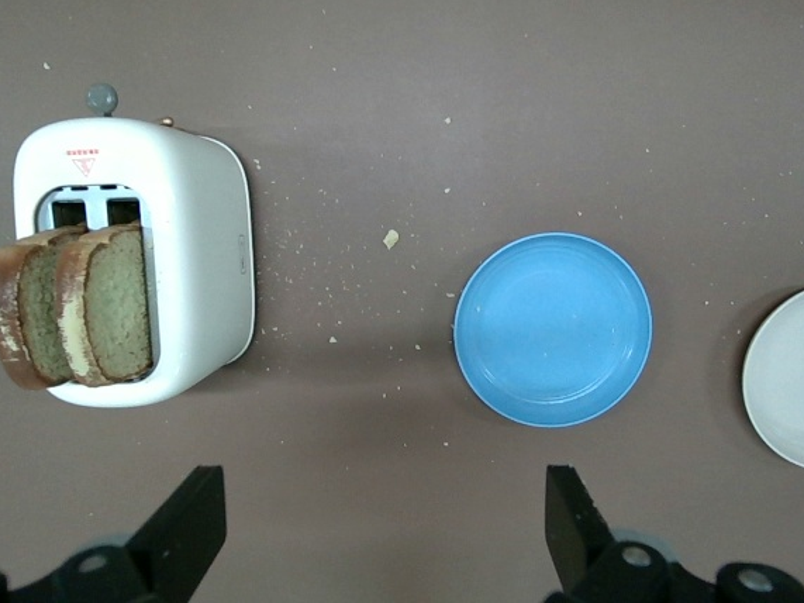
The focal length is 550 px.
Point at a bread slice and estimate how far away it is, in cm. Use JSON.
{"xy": [20, 286], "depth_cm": 34.0}
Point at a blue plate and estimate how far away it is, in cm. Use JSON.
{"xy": [552, 320], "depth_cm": 56.3}
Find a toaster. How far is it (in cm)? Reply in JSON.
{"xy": [99, 172], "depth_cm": 39.9}
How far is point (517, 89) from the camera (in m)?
0.55
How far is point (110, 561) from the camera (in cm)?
10.4
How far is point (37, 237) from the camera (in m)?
0.37
